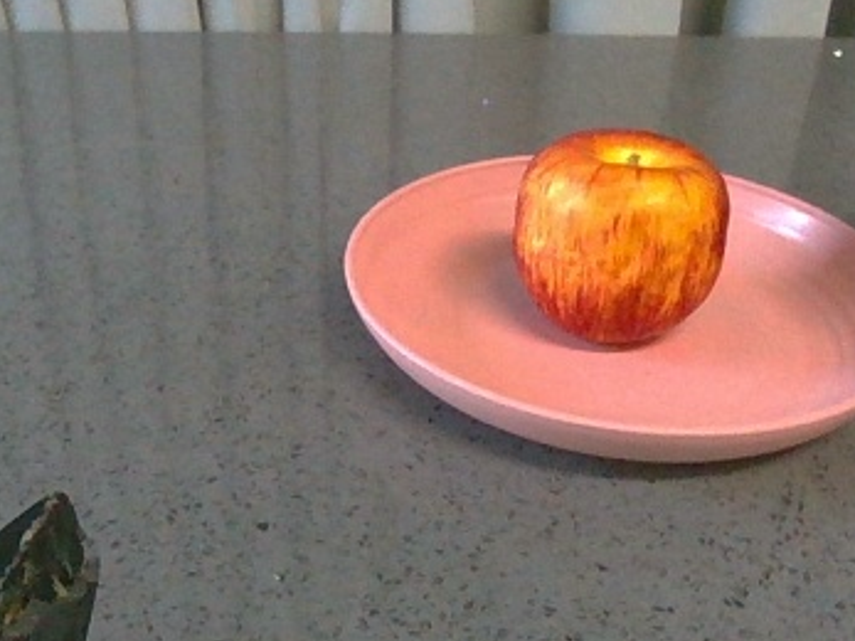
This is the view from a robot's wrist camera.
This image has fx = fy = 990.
Gripper's trailing side when heading for the apple, camera view: left or right? -> Left.
Which way should the gripper move sideways to back away from the apple, left or right, from the camera's view? -> Left.
